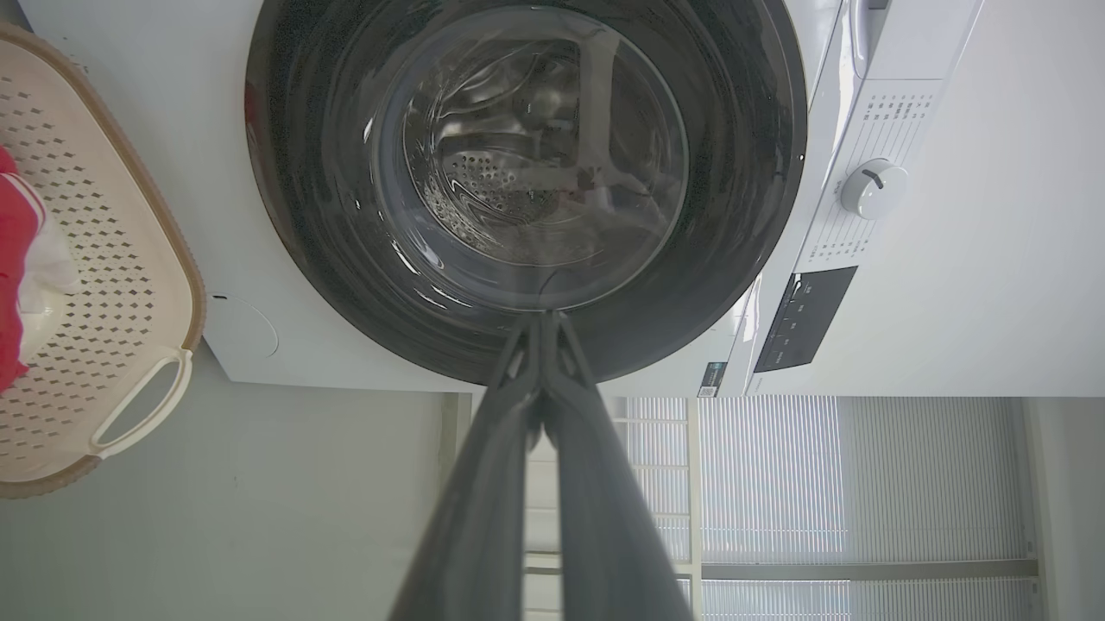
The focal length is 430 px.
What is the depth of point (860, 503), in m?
1.717
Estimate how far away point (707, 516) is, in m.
1.800
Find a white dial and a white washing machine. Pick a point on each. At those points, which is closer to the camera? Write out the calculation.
White dial: pixel (873, 192), depth ≈ 41.2 cm
White washing machine: pixel (470, 162), depth ≈ 45.6 cm
Depths: 41.2 < 45.6
Answer: white dial
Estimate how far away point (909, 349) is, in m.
0.571
